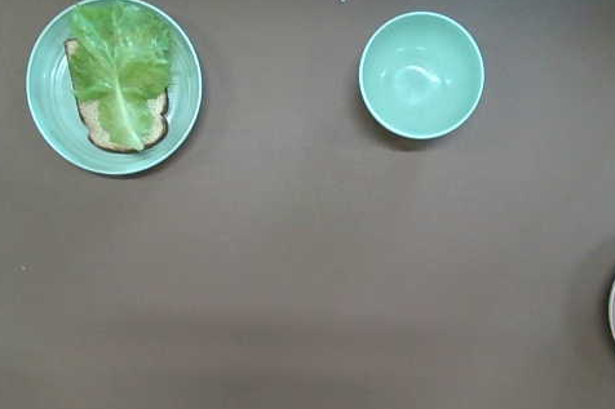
Let me know whether the pale green bowl seen at (423, 65) exceeds 2 in in width. Reply YES or NO.
Answer:
YES
